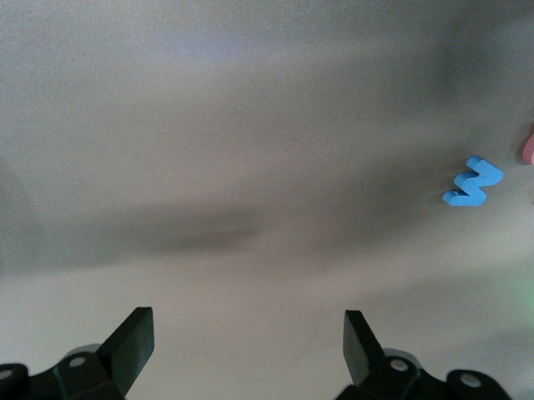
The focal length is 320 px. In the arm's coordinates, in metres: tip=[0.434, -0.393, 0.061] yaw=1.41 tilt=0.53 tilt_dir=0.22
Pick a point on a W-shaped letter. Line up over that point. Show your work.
W-shaped letter: pixel (473, 182)
Going straight down, the gripper lands at: (232, 240)
Gap right in the picture ≈ 0.175 m
Gap up in the picture ≈ 0.025 m
Picture right, in the arm's axes = (cos(yaw), sin(yaw)) = (cos(1.41), sin(1.41)) = (0.160, 0.987)
Picture up, in the arm's axes = (-sin(yaw), cos(yaw)) = (-0.987, 0.160)
Move = gap right * picture right + gap up * picture up = 0.175 * (0.160, 0.987) + 0.025 * (-0.987, 0.160) = (0.003, 0.177) m
Target = tip + move = (0.434, -0.393) + (0.003, 0.177) = (0.437, -0.216) m
Distance to move = sqrt(0.003^2 + 0.177^2) = 0.177 m
Lined up before moving (within 0.02 m)? 0.177 >= 0.02, so no
